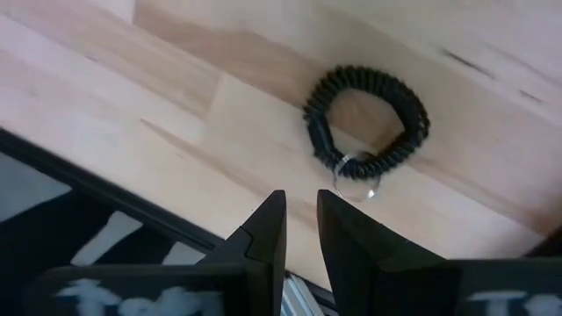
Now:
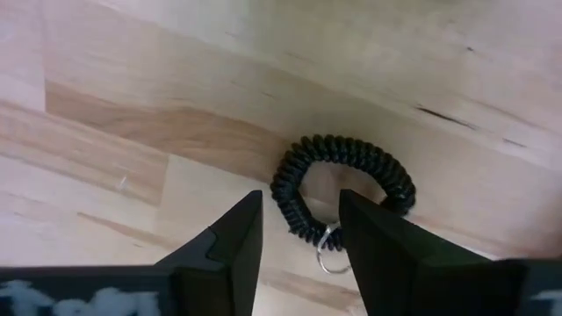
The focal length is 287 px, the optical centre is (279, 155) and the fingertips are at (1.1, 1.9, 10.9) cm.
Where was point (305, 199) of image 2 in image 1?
[330, 126]
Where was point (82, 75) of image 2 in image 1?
out of view
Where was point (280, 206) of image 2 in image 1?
[308, 128]
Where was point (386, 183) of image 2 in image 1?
[404, 116]
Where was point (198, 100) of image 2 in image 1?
[255, 24]
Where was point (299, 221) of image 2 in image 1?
[322, 146]
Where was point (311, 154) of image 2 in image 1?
[342, 81]
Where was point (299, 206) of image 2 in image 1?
[324, 133]
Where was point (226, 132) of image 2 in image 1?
[272, 57]
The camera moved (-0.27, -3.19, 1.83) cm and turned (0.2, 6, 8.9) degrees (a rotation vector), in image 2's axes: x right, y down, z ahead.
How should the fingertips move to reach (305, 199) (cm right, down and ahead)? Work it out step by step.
Same point in image 1: (330, 126)
Lens distortion: small
Corrected for the turn = (330, 126) rotated by (-0.2, -6, -8.9) degrees = (295, 122)
Disparity in y = 122 − 199 = -77 px
Pixels from centre = 122 − 155 = -33 px
Depth = (focal length × move down − pixels from centre × move ahead) / disparity = (287 × (-3.19) − (-33) × 1.83) / (-77) = (-915.53 − (-60.39)) / (-77) = -855.14 / (-77) = 11.1 cm
Right of the camera = (x − centre x) × depth / focal length = (305 − 279) × 11.1 / 287 = 1.0 cm
Down from the camera = (y − centre y) × depth / focal length = (199 − 155) × 11.1 / 287 = 1.7 cm
From the fingertips = (right, down, depth) − fingertips = (1.0, 1.7, 11.1) − (1.1, 1.9, 10.9) = (-0.1, -0.2, 0.2) cm
Would the fingertips close on that exact spot? yes
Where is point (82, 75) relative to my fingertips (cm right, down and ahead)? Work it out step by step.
Same point in image 1: out of view, so can't triangulate
Depth ≈ 9.7 cm
Right of the camera ≈ -6.8 cm
Down from the camera ≈ -2.8 cm
From the fingertips = (right, down, depth) − fingertips = (-6.8, -2.8, 9.7) − (1.1, 1.9, 10.9) = (-7.9, -4.7, -1.2) cm
Would the fingertips close on that exact spot? no
